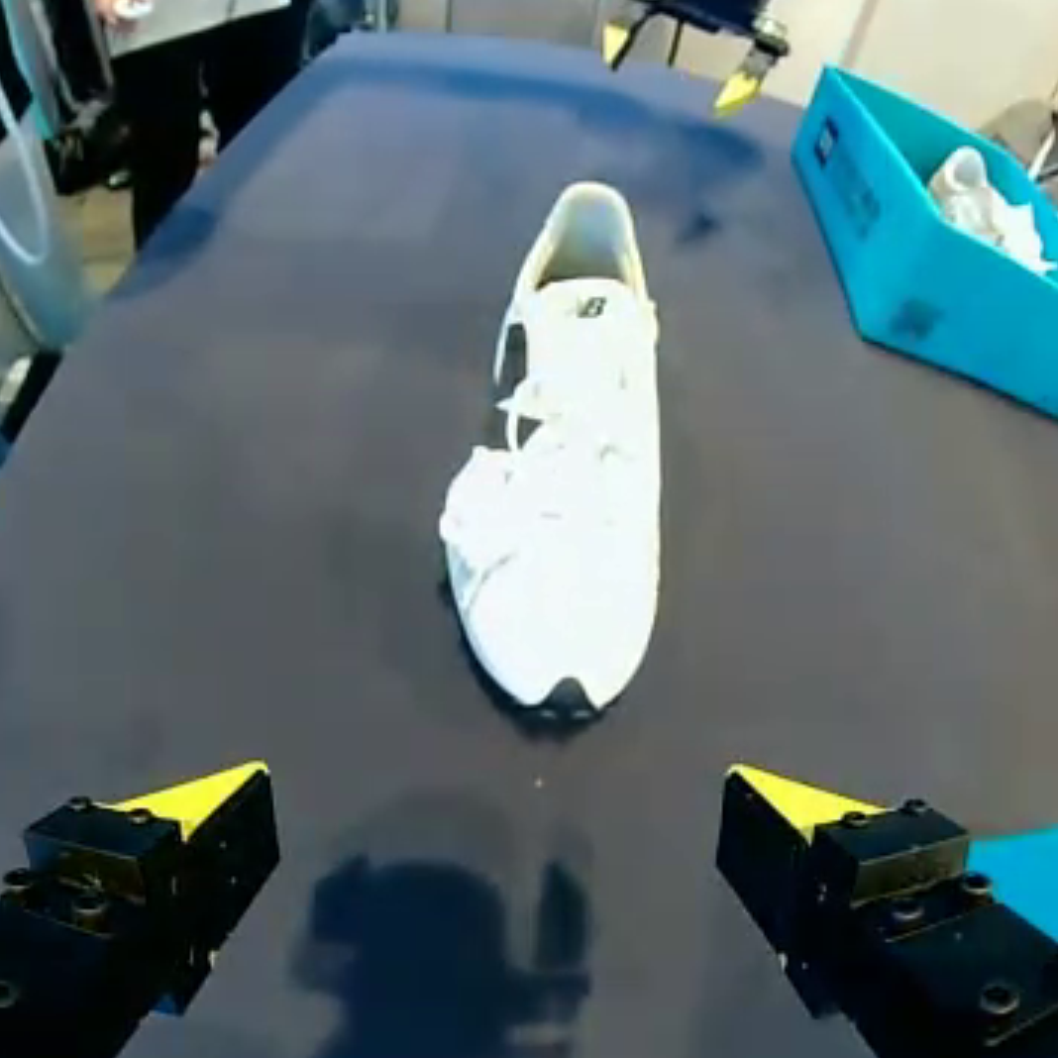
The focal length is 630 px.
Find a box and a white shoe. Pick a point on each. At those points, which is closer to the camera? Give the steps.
Box: at (937, 295), depth: about 39.0 cm
White shoe: at (548, 524), depth: about 27.3 cm
Depths: 27.3 < 39.0
Answer: white shoe
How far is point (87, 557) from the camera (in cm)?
32.4
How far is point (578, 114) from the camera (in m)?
0.596
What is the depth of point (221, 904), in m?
0.086
